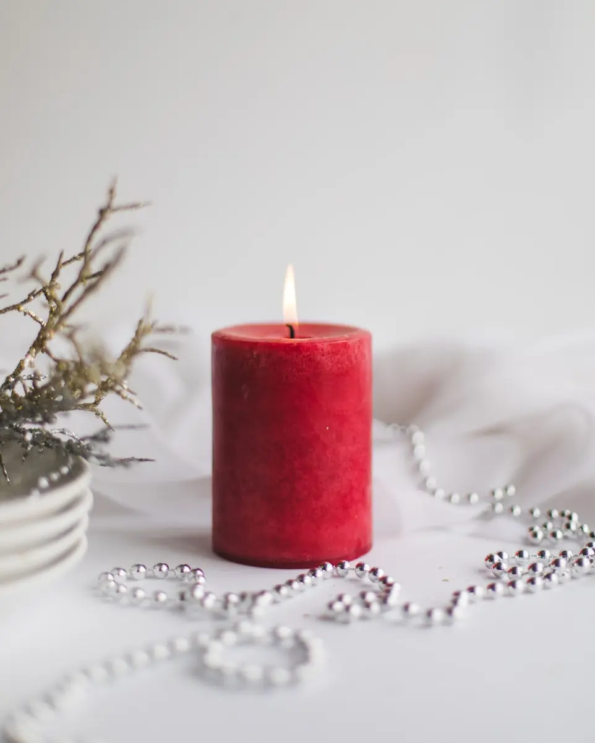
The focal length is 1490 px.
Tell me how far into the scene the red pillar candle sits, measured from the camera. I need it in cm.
62.5 cm
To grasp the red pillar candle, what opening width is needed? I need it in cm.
6.6 cm
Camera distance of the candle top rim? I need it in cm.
68.0 cm
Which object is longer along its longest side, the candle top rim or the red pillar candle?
The red pillar candle
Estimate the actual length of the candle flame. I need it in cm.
2.7 cm
